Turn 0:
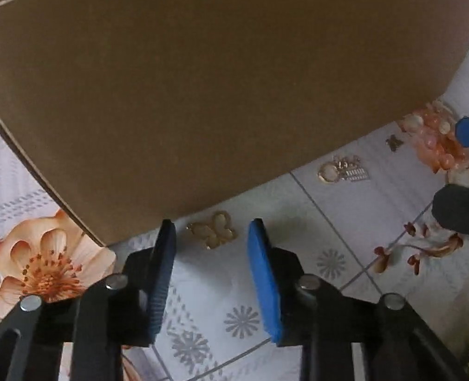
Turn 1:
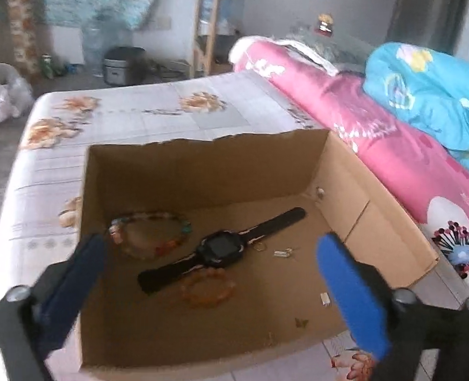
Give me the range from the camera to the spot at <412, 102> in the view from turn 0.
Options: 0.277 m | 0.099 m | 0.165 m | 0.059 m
0.165 m

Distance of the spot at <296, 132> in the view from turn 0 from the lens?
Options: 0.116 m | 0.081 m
0.116 m

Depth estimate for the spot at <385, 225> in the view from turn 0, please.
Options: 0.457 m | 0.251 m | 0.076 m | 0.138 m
0.138 m

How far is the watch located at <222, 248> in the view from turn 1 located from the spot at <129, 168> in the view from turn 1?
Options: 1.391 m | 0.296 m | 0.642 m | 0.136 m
0.136 m

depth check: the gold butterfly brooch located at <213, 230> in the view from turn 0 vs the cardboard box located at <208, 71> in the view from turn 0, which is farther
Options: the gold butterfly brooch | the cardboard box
the gold butterfly brooch

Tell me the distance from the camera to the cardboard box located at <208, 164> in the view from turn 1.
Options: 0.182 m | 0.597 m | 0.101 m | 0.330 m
0.330 m

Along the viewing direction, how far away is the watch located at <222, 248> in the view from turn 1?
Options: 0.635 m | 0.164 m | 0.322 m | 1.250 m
0.322 m

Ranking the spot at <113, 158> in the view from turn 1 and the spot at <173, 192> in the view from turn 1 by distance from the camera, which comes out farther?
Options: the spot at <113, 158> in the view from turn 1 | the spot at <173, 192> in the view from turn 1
the spot at <173, 192> in the view from turn 1

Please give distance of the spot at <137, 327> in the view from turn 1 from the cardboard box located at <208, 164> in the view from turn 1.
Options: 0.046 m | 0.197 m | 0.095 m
0.197 m

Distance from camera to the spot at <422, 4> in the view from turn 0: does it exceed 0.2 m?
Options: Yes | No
No

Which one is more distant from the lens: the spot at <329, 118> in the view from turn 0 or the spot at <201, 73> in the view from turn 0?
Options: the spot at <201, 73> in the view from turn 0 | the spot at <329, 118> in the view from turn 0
the spot at <329, 118> in the view from turn 0

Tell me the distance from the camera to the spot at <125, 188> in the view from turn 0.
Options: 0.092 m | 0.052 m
0.092 m

